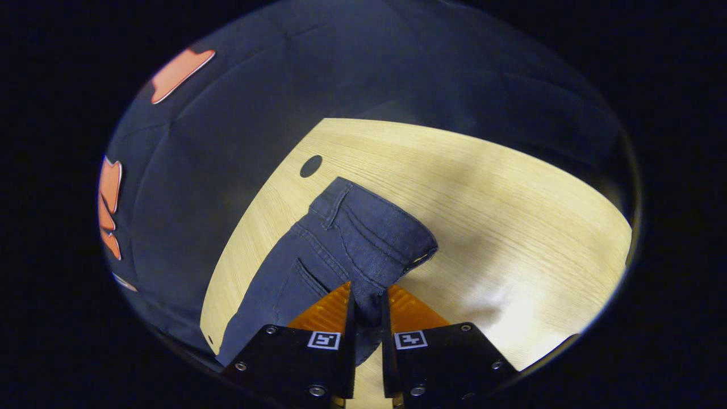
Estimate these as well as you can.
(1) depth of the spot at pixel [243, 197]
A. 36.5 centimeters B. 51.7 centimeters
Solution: A
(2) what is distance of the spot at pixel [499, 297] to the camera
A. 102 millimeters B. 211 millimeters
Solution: A
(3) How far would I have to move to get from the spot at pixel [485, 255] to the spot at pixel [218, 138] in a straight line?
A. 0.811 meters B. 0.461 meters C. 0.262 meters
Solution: B
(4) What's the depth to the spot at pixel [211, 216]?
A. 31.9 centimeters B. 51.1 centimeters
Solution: A
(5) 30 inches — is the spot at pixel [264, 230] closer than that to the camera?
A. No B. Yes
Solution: B
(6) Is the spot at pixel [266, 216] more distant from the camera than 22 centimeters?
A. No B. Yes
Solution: B
